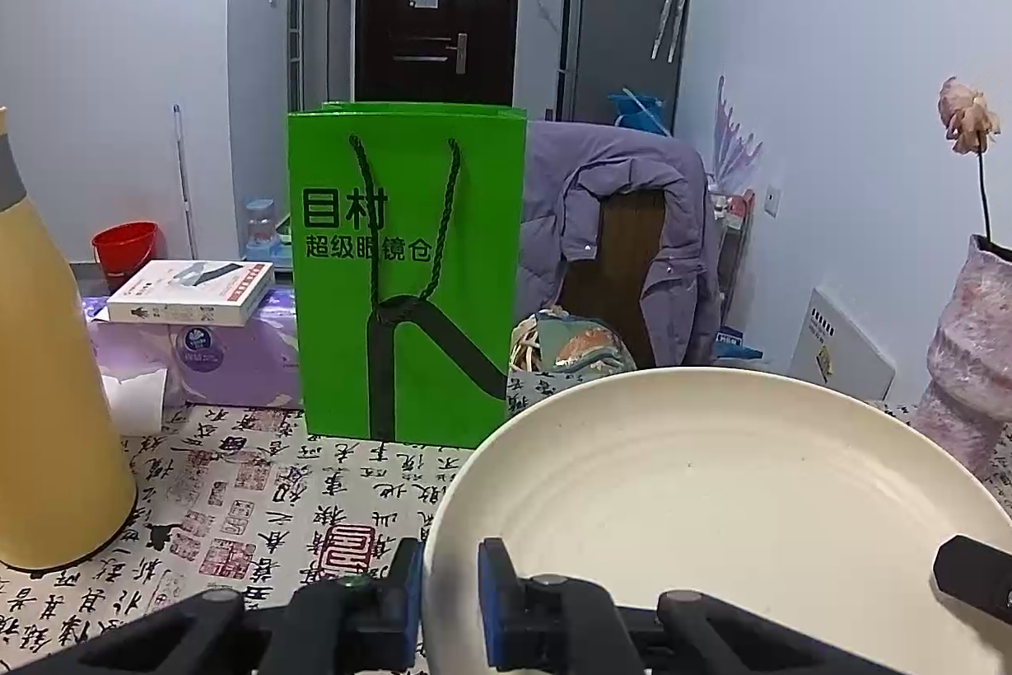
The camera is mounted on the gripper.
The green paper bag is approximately 172mm in width.
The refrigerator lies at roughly 2423mm from the camera.
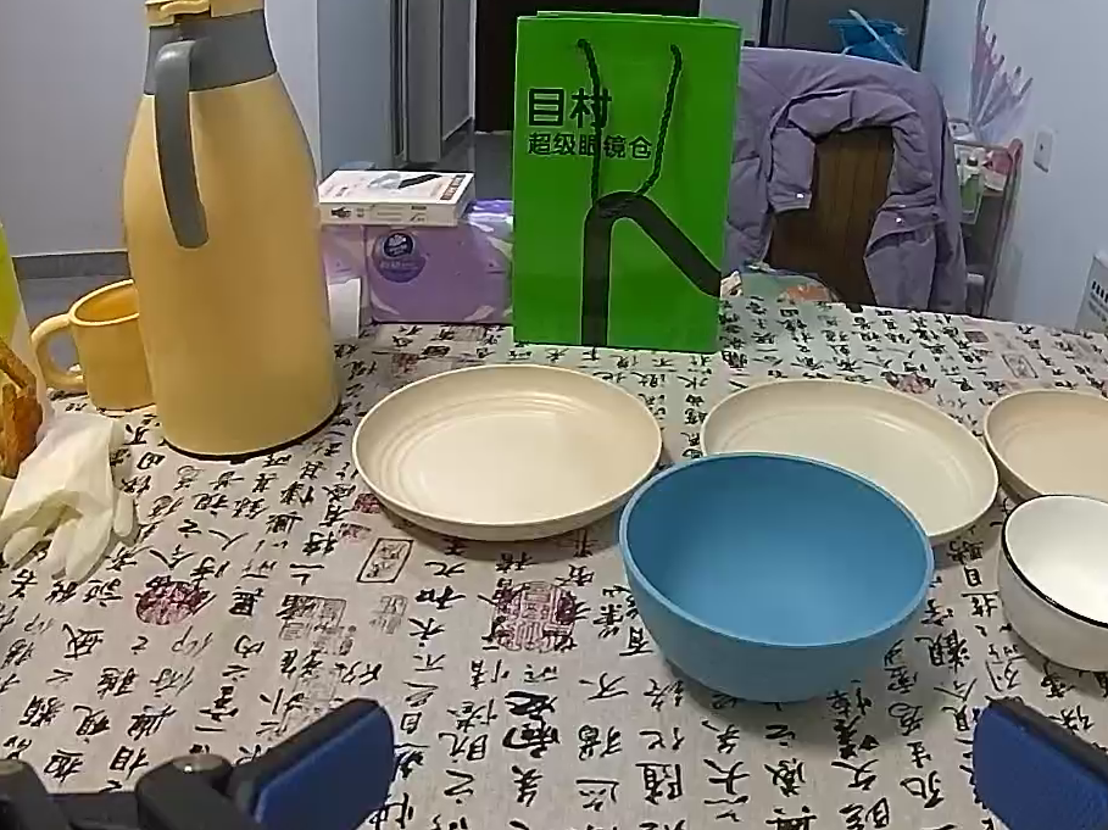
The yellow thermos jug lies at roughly 492mm from the camera.
